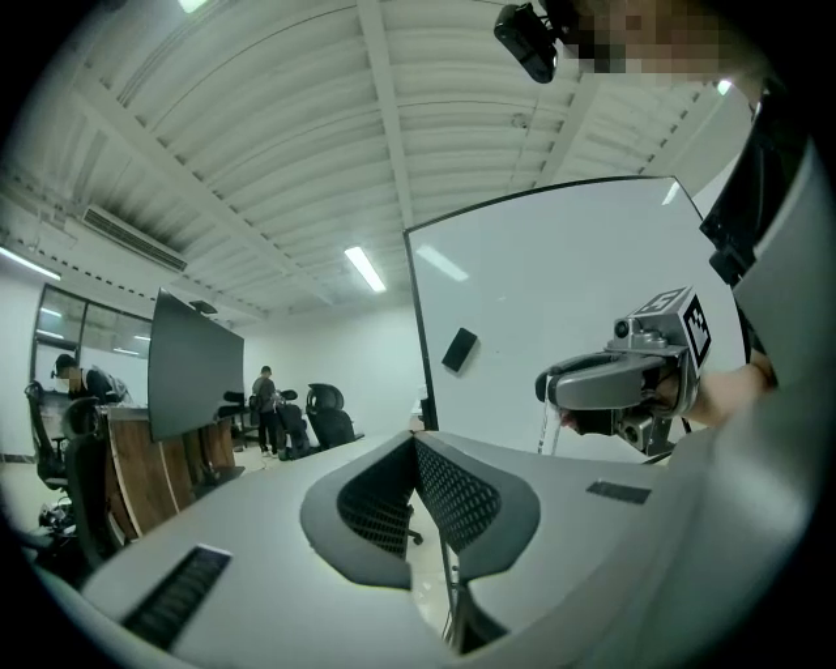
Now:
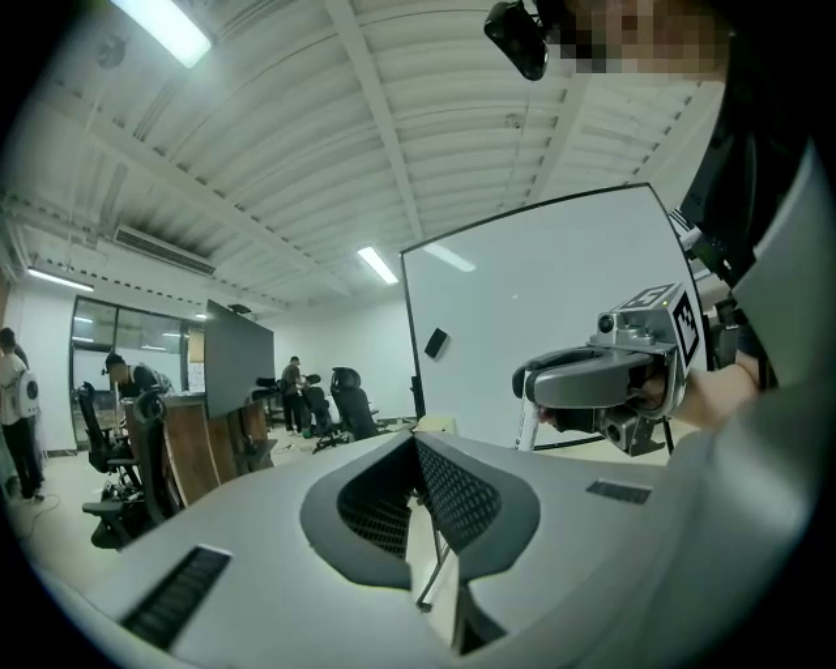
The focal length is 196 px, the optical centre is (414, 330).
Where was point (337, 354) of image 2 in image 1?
[317, 369]
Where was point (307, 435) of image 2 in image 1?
[283, 458]
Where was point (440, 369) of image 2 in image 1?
[466, 387]
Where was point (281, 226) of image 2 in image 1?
[262, 220]
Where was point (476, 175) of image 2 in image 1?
[476, 177]
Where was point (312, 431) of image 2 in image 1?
[288, 454]
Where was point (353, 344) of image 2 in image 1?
[334, 359]
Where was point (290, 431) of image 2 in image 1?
[265, 452]
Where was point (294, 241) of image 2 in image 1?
[275, 238]
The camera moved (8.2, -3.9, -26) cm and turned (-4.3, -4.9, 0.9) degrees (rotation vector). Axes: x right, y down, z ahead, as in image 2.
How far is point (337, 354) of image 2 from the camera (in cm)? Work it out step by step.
Match in image 1: (317, 369)
Lens distortion: small
Corrected for the turn = (317, 369) rotated by (4.3, 4.9, -0.9) degrees = (339, 354)
Disparity in x = 339 - 337 = 2 px, too small to triangulate
Depth by eye ≈ 408.5 cm
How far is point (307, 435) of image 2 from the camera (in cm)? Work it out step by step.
Match in image 1: (283, 458)
Lens distortion: too large to triangulate
Depth by eye ≈ 308.6 cm
